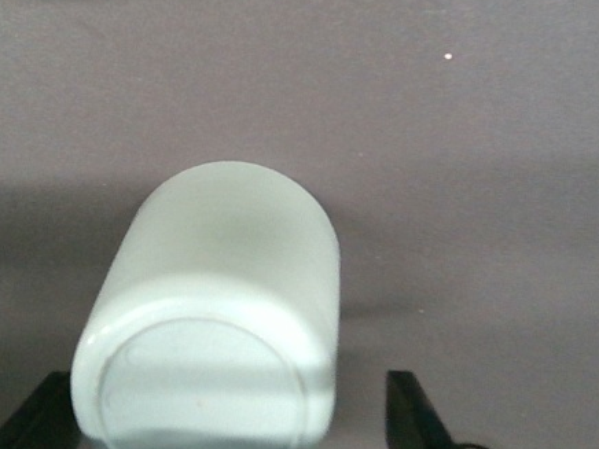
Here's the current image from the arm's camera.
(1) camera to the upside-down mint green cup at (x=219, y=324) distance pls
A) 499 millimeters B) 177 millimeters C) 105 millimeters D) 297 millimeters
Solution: C) 105 millimeters
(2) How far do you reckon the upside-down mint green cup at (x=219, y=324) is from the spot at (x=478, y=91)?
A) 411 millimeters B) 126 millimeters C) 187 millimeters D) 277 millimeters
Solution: B) 126 millimeters
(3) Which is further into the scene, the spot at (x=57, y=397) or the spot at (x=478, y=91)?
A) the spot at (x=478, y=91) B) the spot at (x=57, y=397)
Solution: A) the spot at (x=478, y=91)
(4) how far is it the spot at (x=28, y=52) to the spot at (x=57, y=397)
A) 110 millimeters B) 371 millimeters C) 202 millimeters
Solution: A) 110 millimeters
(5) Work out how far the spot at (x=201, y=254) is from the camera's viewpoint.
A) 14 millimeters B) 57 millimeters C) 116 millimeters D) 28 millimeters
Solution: C) 116 millimeters
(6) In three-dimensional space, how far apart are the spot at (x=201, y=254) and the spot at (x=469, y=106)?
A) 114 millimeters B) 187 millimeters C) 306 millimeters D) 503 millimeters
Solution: A) 114 millimeters
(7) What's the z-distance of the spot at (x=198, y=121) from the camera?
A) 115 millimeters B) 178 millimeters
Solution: B) 178 millimeters
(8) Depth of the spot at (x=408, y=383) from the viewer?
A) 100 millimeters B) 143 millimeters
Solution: B) 143 millimeters
